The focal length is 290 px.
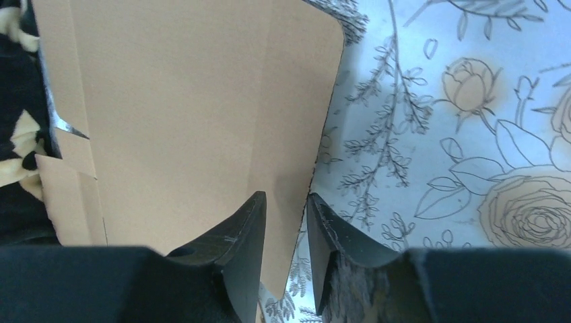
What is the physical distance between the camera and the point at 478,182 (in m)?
0.12

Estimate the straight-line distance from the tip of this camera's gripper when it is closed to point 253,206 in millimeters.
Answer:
30

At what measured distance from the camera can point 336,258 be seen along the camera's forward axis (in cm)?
7.3

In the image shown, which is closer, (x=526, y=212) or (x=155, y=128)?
(x=526, y=212)

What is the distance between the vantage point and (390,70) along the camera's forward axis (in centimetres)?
12.3

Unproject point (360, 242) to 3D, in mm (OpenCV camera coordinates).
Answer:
(21, 23, 86)

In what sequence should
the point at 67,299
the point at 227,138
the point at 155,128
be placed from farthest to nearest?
the point at 155,128 → the point at 227,138 → the point at 67,299

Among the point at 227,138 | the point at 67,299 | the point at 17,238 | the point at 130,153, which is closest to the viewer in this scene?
the point at 67,299

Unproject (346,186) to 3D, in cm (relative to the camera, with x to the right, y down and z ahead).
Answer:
(3.0, 1.1, 15.3)

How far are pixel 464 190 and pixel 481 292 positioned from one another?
4.04 inches

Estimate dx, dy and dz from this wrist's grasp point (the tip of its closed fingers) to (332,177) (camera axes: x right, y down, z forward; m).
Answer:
(0.025, -0.012, 0.007)

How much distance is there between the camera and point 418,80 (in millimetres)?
118

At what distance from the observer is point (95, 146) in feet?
1.10

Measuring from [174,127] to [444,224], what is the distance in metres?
0.20

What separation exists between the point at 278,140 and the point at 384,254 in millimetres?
106

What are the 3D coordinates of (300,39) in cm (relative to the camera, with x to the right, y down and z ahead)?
(0.6, -6.2, 14.3)

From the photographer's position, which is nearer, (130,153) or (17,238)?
(130,153)

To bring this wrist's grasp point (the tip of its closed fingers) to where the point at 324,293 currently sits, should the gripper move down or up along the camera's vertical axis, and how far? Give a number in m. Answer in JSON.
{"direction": "down", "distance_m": 0.019}

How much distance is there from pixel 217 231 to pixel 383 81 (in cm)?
9.2

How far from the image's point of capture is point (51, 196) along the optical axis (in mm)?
435

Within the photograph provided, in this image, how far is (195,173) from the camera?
9.05 inches

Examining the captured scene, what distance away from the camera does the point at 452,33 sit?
10.7 cm

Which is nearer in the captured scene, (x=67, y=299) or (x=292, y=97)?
(x=67, y=299)

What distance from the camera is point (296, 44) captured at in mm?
145

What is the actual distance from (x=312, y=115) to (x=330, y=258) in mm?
91

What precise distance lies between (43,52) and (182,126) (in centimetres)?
27.1

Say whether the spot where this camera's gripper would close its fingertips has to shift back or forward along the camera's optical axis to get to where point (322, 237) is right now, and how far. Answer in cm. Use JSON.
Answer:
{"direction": "back", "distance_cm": 5.8}
